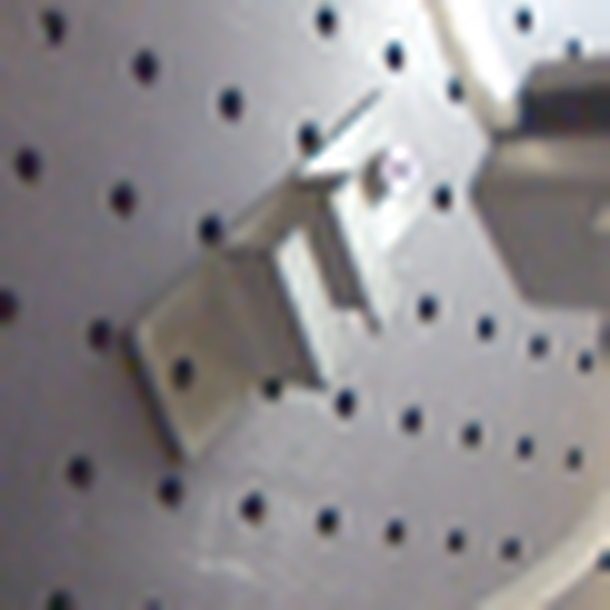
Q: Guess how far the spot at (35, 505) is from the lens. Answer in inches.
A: 9.3 in
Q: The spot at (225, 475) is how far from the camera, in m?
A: 0.265 m
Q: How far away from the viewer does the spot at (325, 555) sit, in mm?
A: 284 mm
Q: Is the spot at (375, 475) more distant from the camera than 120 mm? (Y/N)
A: Y
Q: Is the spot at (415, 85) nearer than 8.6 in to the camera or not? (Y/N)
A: N
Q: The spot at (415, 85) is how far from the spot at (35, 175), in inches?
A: 4.4 in
